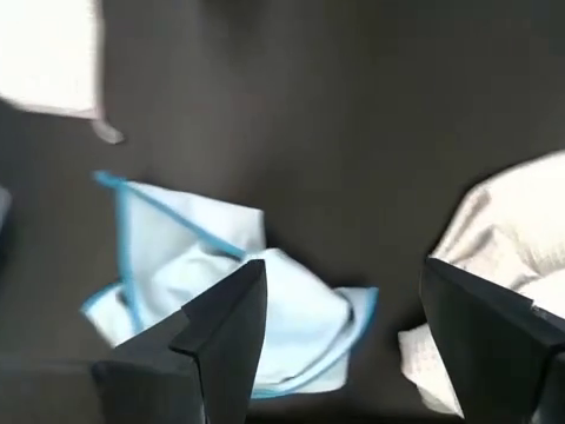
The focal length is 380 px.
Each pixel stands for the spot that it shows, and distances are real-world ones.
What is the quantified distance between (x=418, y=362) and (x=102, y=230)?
0.877 feet

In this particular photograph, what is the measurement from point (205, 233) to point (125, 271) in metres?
0.06

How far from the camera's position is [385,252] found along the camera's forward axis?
326 mm

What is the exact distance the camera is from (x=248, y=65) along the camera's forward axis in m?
0.30

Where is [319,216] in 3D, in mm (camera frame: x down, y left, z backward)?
(4, -31, -318)

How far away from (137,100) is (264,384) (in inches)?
9.01

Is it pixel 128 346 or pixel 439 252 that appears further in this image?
pixel 439 252

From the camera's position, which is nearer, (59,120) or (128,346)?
(128,346)

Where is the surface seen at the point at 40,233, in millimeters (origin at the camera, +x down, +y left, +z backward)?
(17, 182, -297)

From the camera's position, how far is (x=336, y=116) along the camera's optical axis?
1.030ft

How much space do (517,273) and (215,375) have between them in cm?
33.5

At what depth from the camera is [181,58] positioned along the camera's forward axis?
0.30m

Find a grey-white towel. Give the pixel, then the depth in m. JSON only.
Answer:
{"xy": [527, 265], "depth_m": 0.325}

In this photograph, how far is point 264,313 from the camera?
0.344ft

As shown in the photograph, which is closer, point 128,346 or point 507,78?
point 128,346

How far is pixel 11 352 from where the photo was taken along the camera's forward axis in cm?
30.1

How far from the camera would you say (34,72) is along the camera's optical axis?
28.4 cm

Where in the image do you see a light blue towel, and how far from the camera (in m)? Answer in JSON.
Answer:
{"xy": [299, 318], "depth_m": 0.275}

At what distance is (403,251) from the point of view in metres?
0.33
